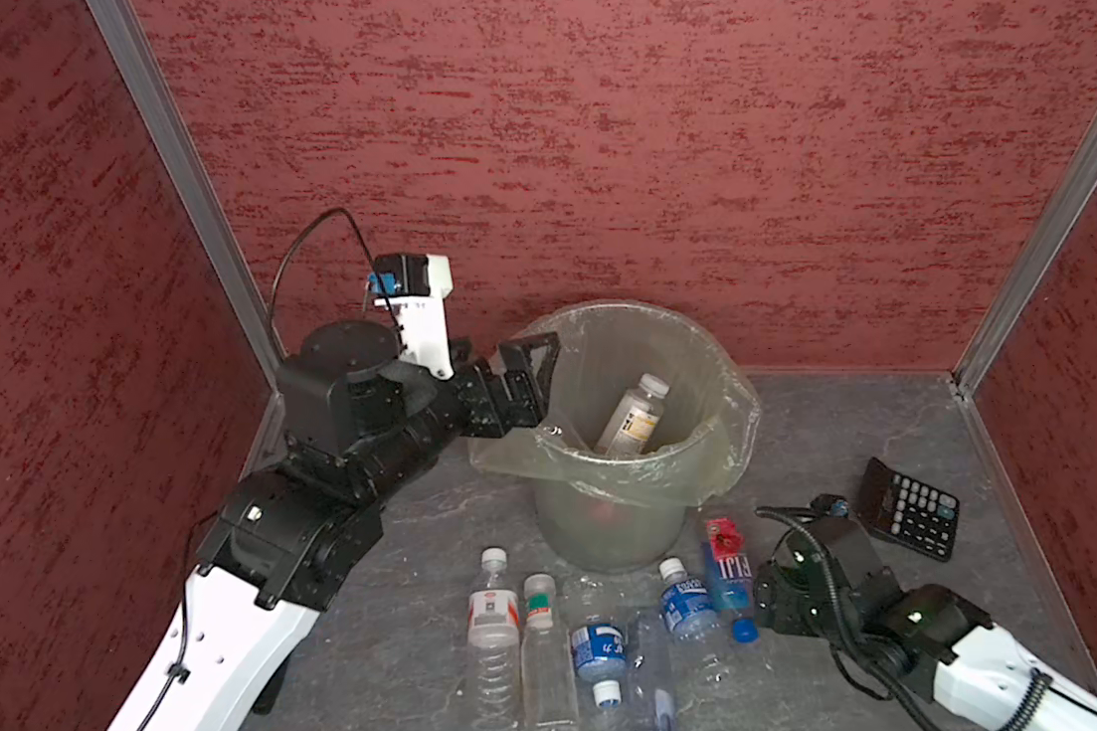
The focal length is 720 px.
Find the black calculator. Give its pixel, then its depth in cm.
(891, 506), 104.1 cm
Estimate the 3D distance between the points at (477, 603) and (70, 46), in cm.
77.2
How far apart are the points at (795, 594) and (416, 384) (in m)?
0.448
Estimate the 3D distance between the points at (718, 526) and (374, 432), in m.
0.617
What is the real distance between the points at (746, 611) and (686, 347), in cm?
35.0
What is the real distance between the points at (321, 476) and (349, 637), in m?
0.556
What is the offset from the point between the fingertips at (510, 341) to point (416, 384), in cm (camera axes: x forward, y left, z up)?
-9.9, 5.8, -4.5
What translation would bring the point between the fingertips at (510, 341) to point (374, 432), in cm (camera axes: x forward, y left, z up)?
-17.4, 6.6, -8.1
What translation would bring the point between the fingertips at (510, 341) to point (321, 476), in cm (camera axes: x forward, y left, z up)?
-16.6, 10.2, -10.9
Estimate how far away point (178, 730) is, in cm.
39.2
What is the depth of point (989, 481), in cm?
111.2
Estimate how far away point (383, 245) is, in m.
1.059
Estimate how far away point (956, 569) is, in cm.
100.7
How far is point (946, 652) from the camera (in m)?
0.544
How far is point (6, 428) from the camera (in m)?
0.693
